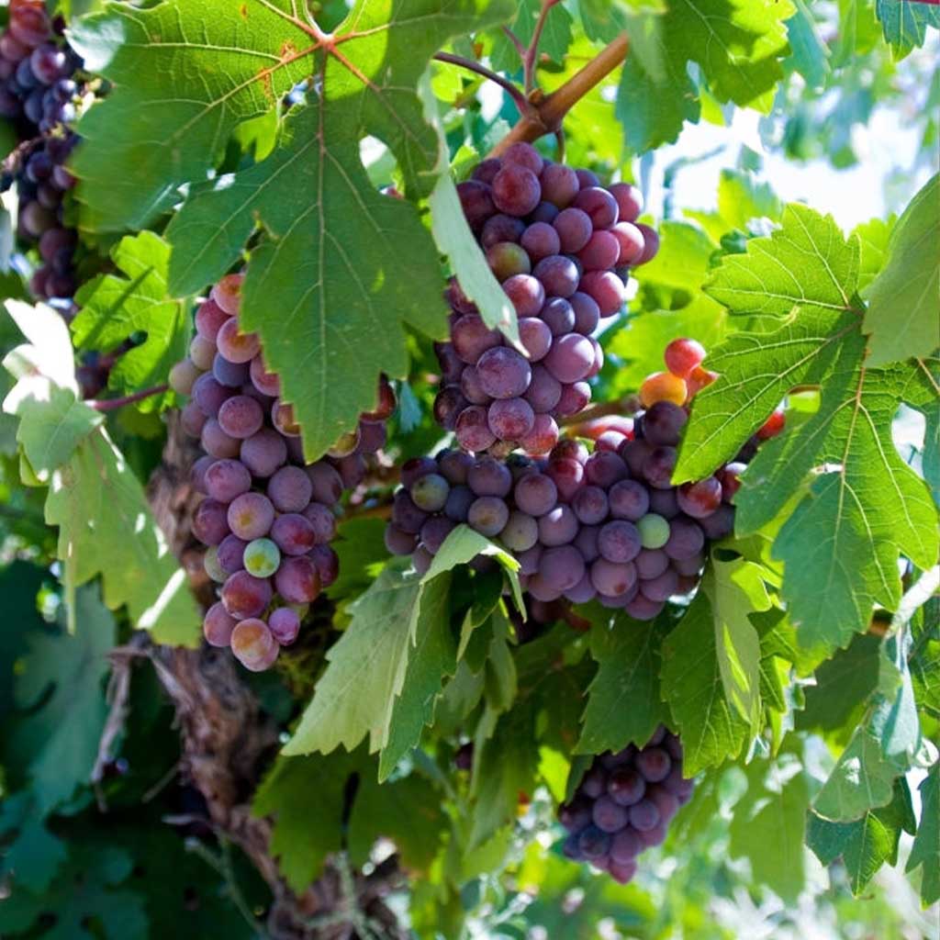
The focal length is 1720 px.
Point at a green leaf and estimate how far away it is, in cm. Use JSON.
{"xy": [64, 701], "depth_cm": 87.4}
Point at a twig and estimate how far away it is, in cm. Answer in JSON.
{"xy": [564, 98], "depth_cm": 61.8}
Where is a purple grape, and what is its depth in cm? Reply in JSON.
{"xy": [503, 373], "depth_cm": 55.6}
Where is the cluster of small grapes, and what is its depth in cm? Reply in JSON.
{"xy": [261, 486], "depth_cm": 59.3}
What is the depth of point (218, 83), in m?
0.57
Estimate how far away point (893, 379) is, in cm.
59.8
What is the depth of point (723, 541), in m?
0.63
